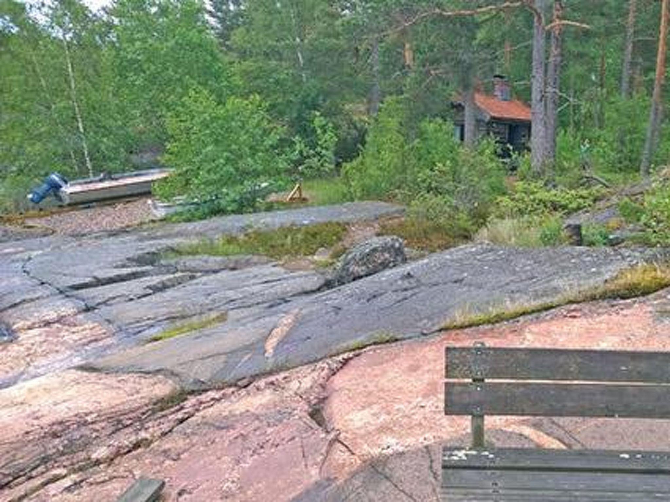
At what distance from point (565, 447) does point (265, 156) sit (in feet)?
50.7

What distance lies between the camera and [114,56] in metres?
28.3

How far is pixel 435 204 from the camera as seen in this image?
13055 millimetres

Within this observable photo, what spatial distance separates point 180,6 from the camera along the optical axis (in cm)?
2741

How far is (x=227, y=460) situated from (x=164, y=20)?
27.3 metres

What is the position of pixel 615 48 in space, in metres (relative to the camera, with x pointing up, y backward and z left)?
(11.25, -33.06, -15.56)

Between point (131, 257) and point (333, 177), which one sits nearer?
point (131, 257)

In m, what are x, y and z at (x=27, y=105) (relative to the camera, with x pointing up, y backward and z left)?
(6.15, -25.12, 12.98)

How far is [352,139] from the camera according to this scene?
98.9 feet

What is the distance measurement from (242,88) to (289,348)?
24.0m

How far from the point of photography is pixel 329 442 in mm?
4020

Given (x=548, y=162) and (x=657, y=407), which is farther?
(x=548, y=162)

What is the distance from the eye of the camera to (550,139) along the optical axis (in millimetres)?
18641

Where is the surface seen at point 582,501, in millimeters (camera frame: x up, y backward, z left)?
(-1023, -2430, -1010)

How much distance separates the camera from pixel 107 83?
89.3ft

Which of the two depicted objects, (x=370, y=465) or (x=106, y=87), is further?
(x=106, y=87)

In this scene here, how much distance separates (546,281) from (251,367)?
3.37 meters

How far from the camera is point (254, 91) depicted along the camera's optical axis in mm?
29484

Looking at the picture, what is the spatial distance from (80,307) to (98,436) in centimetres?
473

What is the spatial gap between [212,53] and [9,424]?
79.1ft

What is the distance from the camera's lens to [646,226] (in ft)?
27.3

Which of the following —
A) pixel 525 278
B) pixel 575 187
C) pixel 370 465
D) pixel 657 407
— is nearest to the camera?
pixel 657 407

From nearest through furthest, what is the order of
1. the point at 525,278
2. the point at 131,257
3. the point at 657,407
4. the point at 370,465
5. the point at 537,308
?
the point at 657,407 < the point at 370,465 < the point at 537,308 < the point at 525,278 < the point at 131,257
